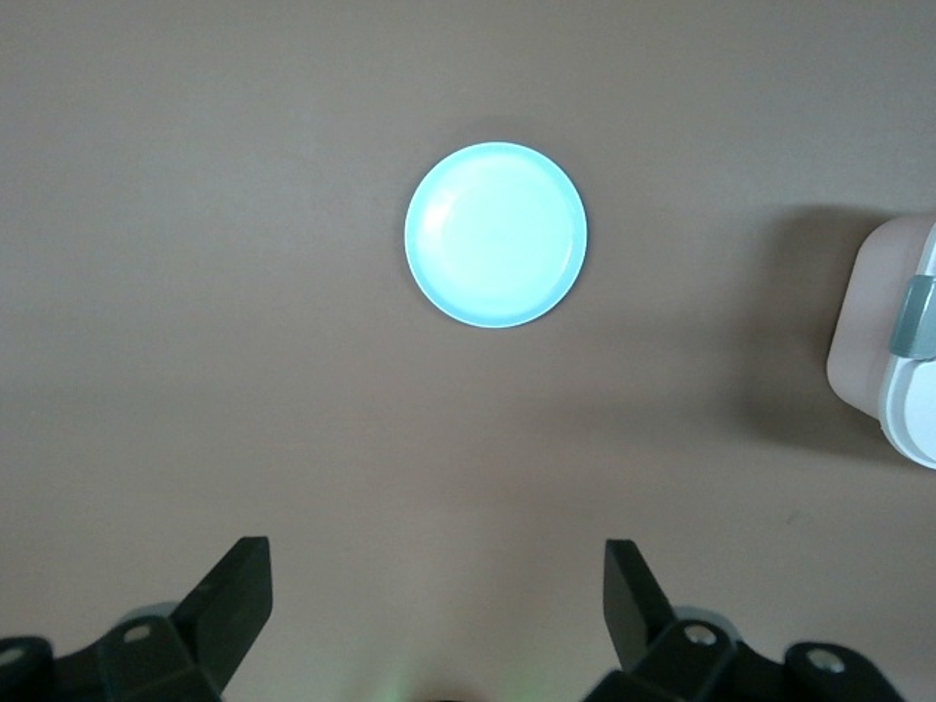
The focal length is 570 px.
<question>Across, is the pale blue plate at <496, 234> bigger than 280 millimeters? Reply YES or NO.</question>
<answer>NO.</answer>
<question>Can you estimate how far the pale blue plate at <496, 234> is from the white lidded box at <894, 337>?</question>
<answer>358 millimeters.</answer>
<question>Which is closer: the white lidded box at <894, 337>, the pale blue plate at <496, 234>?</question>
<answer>The white lidded box.</answer>
